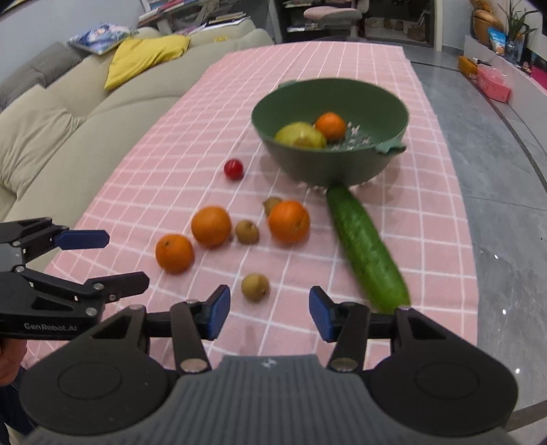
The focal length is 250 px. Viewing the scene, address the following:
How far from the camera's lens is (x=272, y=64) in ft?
2.098

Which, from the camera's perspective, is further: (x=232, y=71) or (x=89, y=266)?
(x=232, y=71)

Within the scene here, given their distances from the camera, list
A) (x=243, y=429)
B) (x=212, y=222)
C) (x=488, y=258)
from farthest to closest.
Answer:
1. (x=488, y=258)
2. (x=212, y=222)
3. (x=243, y=429)

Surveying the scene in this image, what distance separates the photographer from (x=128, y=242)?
321 millimetres

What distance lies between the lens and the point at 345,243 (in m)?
0.232

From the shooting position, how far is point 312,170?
265mm

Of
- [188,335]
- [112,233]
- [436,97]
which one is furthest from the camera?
[436,97]

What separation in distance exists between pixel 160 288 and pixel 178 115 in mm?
445

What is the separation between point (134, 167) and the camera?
439 millimetres

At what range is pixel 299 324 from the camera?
0.721 feet

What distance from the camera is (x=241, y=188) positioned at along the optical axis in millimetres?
337

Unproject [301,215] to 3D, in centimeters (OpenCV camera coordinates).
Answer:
(2.9, -1.4, 24.8)

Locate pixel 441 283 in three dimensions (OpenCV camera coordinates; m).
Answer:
(0.170, 0.053, 0.209)

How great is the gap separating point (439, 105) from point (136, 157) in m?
1.485

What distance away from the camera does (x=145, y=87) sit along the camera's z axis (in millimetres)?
781

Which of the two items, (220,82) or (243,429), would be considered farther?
(220,82)

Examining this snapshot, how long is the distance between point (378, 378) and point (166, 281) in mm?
266

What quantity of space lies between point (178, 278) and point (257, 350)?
121 mm

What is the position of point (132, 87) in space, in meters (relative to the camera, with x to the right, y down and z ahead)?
(-0.589, -0.604, 0.844)

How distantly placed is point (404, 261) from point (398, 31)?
3771 mm

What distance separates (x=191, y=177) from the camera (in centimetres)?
37.4

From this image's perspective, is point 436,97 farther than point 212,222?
Yes
